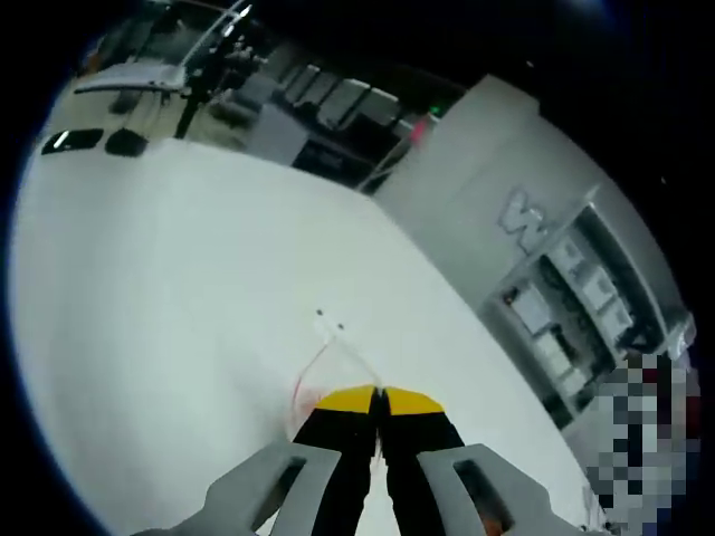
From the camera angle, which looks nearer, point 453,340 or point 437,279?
point 453,340

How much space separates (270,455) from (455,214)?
255.7 centimetres

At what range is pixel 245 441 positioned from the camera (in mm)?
132

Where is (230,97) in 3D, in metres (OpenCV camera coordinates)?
(-1.610, -2.046, 1.729)

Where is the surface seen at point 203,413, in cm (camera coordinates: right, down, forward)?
(-13.0, 10.5, 12.5)

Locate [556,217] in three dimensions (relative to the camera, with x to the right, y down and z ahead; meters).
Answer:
(1.880, -0.620, 1.829)

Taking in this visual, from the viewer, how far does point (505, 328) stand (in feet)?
6.680

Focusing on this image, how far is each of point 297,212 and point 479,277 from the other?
2221 millimetres

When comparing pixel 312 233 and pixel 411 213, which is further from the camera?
pixel 411 213

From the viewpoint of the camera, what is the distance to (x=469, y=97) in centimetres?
192.7

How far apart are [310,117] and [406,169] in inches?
47.22

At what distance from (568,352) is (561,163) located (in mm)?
2012

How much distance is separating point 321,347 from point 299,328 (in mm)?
33

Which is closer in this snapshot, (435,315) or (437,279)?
(435,315)

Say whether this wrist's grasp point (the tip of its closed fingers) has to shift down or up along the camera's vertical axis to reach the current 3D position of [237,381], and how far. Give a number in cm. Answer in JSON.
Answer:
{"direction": "down", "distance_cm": 3.4}

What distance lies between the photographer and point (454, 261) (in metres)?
2.386

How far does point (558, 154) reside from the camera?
5.595 feet

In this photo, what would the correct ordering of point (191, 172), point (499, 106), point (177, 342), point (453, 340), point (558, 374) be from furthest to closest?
point (499, 106)
point (558, 374)
point (453, 340)
point (191, 172)
point (177, 342)

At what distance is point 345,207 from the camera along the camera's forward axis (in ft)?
2.182

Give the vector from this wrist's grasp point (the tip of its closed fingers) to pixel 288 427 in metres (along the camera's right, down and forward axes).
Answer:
(-0.084, 0.074, 0.039)

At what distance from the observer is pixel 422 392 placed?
31.1 centimetres

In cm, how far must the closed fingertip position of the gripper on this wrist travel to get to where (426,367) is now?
26.3

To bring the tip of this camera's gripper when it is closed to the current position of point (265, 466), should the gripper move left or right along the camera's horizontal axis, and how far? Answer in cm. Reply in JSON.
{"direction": "left", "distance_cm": 4.1}

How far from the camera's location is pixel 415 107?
8.939 ft

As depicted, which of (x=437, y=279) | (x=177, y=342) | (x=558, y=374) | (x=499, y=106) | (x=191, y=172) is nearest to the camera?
(x=177, y=342)

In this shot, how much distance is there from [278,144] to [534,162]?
8.367 feet

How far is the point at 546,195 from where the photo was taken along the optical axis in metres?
1.854
